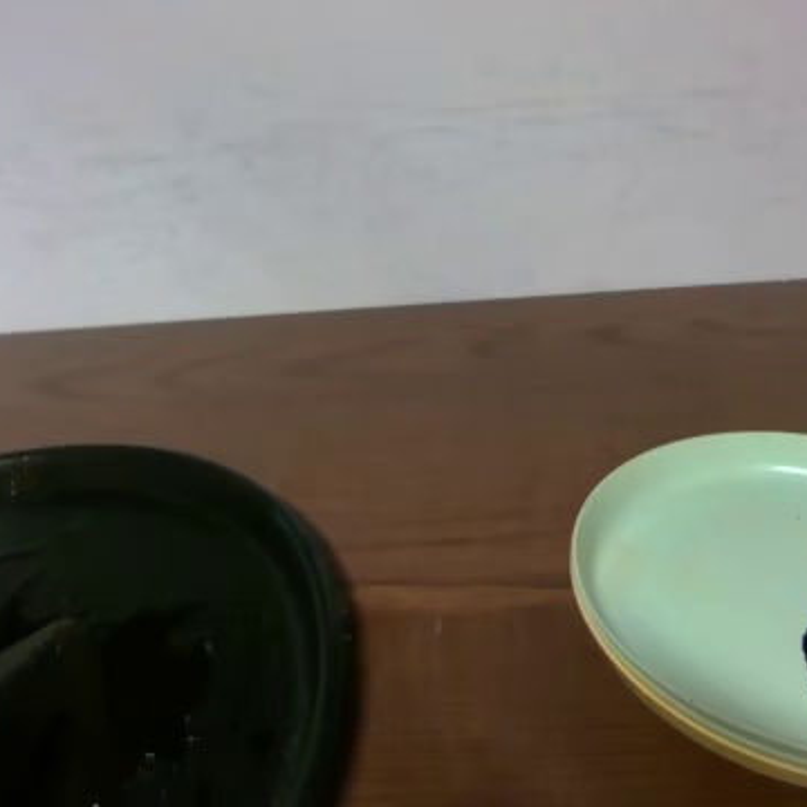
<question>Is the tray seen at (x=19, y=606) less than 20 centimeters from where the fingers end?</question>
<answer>no</answer>
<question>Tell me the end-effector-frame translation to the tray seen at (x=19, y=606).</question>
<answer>19.8 centimeters left, 15.9 centimeters down and 19.7 centimeters forward</answer>
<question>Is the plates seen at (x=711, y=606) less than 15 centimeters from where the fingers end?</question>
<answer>no</answer>
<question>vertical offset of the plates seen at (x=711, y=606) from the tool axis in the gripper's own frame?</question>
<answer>13.1 centimeters down</answer>
